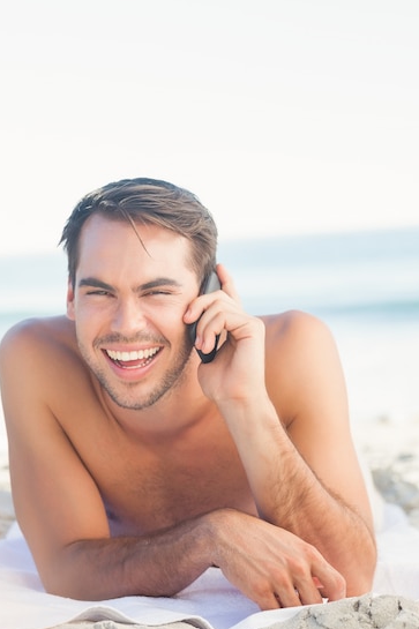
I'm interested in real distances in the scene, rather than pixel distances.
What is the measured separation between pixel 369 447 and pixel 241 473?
126 inches

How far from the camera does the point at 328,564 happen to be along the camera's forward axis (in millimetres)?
2750

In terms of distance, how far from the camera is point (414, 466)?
5.44 m

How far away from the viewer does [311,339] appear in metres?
3.40

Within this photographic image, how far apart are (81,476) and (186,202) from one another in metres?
1.03

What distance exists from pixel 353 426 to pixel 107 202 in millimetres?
5164

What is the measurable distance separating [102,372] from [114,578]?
685 millimetres

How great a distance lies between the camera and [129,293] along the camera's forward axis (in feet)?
9.88

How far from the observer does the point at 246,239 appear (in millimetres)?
38217

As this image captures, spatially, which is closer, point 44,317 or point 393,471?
point 44,317

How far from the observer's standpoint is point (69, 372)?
3.44 meters

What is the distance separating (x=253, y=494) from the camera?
3.15 m

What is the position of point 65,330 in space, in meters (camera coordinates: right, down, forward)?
(-0.56, 0.06, 3.59)

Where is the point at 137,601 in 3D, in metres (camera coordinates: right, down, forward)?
(-0.22, 0.87, 2.79)

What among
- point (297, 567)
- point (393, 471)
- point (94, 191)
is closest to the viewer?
point (297, 567)

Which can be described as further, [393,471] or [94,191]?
[393,471]

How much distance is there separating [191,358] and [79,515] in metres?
0.68

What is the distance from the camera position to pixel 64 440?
333cm

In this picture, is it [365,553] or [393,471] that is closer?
[365,553]

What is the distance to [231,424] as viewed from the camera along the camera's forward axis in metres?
3.01

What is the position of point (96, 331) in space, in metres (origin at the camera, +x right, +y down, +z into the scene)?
(-0.38, 0.06, 3.06)

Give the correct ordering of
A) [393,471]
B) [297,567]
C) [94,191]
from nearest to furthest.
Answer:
1. [297,567]
2. [94,191]
3. [393,471]

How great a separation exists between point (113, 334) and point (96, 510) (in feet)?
2.09
